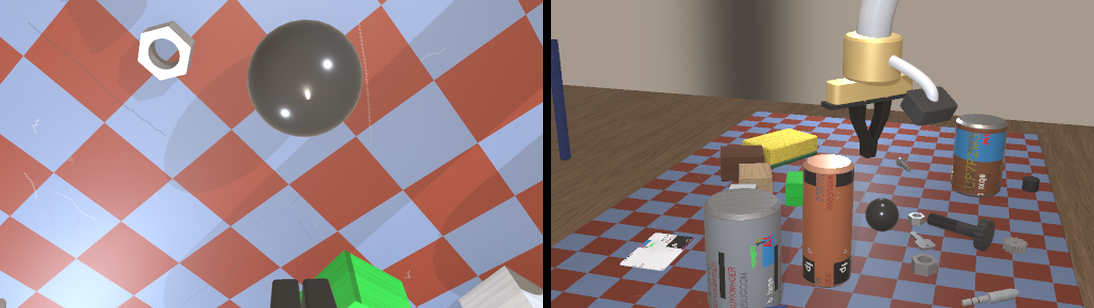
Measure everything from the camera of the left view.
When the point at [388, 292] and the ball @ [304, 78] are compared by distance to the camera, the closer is the ball @ [304, 78].
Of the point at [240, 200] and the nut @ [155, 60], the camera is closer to the nut @ [155, 60].
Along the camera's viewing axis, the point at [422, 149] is 18.7 centimetres out.
